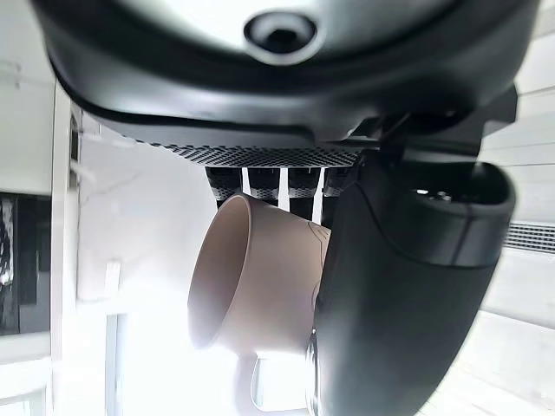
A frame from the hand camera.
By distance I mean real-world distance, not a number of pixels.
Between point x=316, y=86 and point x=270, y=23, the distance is 0.5 inches.
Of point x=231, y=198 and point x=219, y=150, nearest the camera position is point x=219, y=150.
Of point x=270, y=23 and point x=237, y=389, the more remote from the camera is point x=237, y=389.
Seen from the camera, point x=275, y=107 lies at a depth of 1.9 inches.
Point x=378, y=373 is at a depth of 2.6 inches.
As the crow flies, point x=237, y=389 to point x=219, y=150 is 3.5 inches.
